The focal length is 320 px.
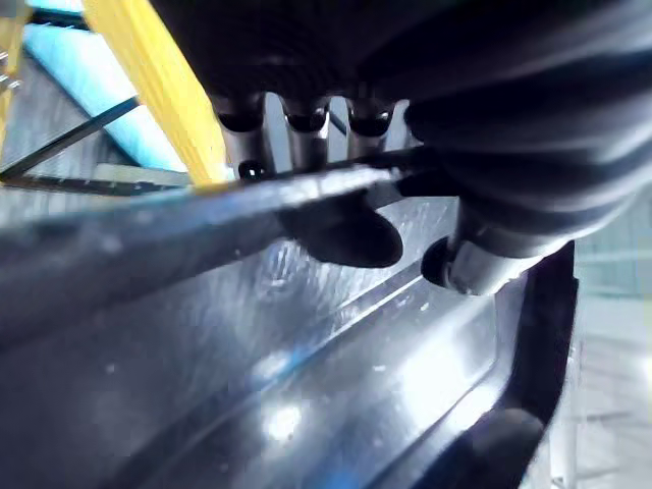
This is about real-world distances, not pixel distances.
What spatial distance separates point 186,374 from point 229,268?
1.15 inches

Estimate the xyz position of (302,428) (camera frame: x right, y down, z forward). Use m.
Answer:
(-0.012, 0.062, 0.120)

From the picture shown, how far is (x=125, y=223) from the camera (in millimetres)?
68

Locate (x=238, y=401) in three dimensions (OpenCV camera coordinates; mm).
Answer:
(-28, 41, 94)

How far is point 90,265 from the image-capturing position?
66 millimetres

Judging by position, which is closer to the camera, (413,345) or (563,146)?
(563,146)

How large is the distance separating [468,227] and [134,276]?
75 mm

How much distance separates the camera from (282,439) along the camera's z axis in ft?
0.395

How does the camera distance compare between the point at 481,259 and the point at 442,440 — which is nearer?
the point at 481,259

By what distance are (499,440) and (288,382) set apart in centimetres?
15.8

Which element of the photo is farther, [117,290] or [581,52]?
[117,290]

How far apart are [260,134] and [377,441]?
0.574ft

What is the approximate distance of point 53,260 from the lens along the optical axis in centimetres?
6.2

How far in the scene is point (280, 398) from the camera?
0.104 meters

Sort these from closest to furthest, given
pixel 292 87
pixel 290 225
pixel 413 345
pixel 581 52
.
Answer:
pixel 581 52 → pixel 292 87 → pixel 290 225 → pixel 413 345

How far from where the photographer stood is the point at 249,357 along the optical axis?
92mm

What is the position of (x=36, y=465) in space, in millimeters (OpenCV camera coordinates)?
(-64, 44, 68)

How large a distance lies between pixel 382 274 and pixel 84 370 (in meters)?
0.094

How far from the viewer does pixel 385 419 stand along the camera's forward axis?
0.598 feet

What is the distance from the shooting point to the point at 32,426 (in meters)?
0.068

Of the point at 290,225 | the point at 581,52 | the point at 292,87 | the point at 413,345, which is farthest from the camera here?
the point at 413,345

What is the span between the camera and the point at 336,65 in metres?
0.054

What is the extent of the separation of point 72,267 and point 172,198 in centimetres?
2.4
